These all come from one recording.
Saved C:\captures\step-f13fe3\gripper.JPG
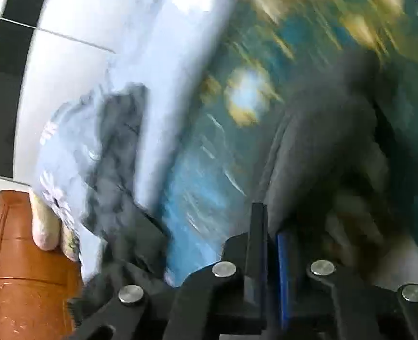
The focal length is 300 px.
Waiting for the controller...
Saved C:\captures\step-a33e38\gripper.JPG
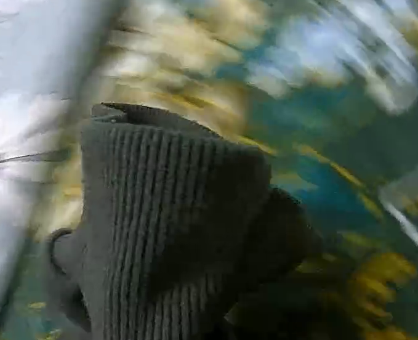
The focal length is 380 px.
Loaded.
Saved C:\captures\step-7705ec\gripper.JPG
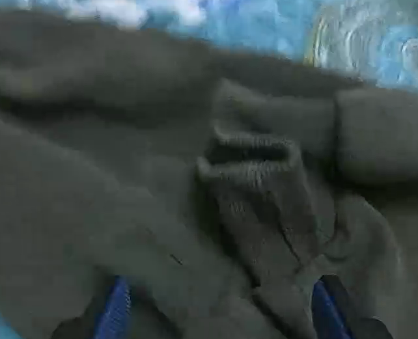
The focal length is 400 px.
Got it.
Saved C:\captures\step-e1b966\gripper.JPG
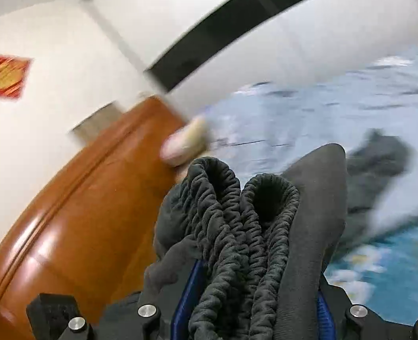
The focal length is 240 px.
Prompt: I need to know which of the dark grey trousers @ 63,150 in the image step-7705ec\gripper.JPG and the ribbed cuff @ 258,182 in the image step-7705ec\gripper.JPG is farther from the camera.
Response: dark grey trousers

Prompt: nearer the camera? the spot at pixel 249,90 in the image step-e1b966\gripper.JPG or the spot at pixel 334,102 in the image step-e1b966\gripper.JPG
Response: spot at pixel 334,102 in the image step-e1b966\gripper.JPG

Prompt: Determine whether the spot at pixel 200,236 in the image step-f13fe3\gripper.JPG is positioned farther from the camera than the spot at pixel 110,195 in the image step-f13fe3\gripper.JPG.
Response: no

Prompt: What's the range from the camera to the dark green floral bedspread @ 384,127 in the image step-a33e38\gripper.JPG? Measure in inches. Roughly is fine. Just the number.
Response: 7

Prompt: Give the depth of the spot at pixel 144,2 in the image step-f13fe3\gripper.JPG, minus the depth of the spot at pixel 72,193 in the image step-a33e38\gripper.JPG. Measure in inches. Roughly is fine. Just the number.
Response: 23

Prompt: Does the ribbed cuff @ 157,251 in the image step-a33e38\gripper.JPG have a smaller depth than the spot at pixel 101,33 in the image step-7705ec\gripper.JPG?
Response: yes

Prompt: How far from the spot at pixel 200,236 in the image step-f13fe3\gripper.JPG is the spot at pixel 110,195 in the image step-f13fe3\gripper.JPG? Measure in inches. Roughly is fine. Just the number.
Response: 10

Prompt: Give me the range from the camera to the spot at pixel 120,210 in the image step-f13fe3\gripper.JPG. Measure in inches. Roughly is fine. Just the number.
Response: 21

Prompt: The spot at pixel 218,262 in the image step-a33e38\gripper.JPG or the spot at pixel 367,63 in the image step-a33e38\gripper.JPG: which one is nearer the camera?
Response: spot at pixel 218,262 in the image step-a33e38\gripper.JPG

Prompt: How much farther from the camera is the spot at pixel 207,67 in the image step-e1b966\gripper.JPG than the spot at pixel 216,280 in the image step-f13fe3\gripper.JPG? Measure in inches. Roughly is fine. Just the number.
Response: 64

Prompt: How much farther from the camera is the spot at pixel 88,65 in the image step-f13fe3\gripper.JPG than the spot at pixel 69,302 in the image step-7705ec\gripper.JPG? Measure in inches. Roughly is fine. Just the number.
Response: 56

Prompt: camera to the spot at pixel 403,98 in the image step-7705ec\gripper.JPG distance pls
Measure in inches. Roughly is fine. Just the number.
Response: 7

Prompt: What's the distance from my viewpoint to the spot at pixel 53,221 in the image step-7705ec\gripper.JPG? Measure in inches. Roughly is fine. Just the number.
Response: 7

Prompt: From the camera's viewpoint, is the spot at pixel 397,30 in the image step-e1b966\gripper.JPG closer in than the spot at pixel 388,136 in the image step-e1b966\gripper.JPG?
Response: no

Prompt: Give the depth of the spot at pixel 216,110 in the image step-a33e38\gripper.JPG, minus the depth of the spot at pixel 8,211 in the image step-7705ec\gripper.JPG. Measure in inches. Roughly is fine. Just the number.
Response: 3

